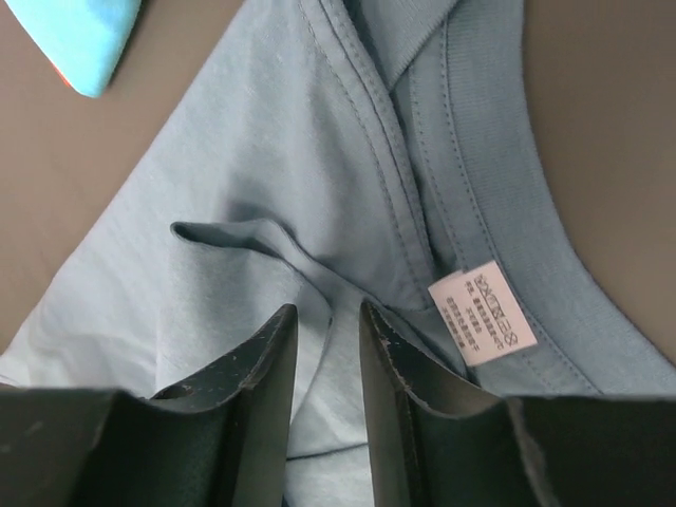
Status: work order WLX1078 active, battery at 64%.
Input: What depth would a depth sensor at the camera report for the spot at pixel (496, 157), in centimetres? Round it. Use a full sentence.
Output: The spot at pixel (496, 157) appears at a camera distance of 11 centimetres.
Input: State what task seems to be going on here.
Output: The gripper seems to be handling a piece of grey-blue fabric, perhaps to pick it up or fold it.
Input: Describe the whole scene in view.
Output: A crumpled grey-blue piece of fabric with stitched seams and a small pale printed tag lies on a brown surface. Two dark gripper fingers reach in from the bottom edge over the cloth. Part of a light blue item shows in the top left corner.
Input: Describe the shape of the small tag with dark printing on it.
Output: The tag is roughly rectangular, close to square.
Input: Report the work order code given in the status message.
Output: Work order WLX1078
